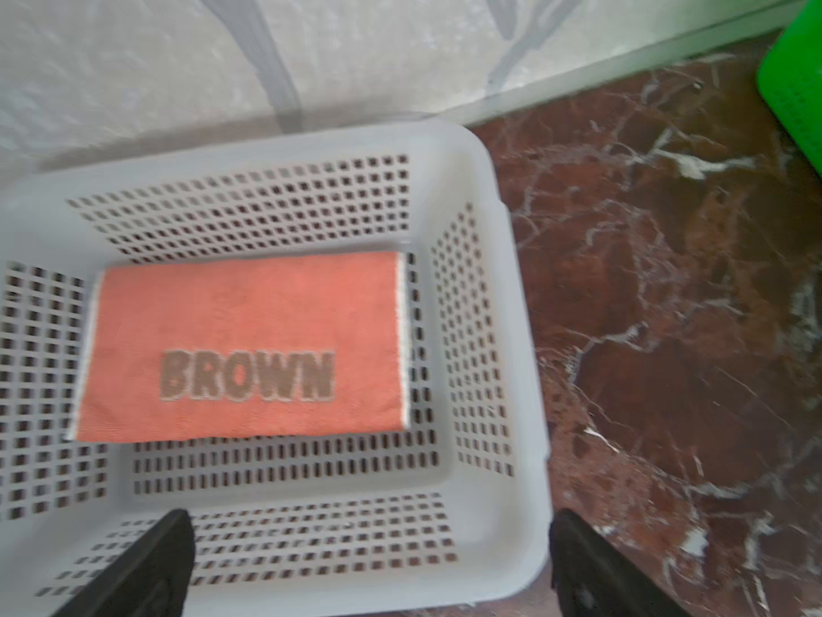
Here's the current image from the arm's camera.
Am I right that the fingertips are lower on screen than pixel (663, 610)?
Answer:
No.
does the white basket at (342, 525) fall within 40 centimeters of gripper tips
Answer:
yes
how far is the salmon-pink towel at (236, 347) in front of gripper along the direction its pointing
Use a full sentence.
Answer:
In the gripper's forward direction, the gap from the tips to the salmon-pink towel at (236, 347) measures 21.0 centimeters.
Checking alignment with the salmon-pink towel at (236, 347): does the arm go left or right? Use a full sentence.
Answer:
To grasp the salmon-pink towel at (236, 347), the jaws have to slide left.
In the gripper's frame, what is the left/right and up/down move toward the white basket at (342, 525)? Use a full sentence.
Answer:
In the gripper frame, pointing the fingers straight at the white basket at (342, 525) calls for a shift of 1.8 centimeters left and 14.6 centimeters down.
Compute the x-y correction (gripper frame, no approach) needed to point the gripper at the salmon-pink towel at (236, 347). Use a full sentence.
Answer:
The sideways and vertical offset from the gripper's axis to the salmon-pink towel at (236, 347) is 10.9 centimeters left and 7.5 centimeters down.
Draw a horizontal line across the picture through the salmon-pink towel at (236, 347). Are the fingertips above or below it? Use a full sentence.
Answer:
In the picture, the fingertips are below the salmon-pink towel at (236, 347).
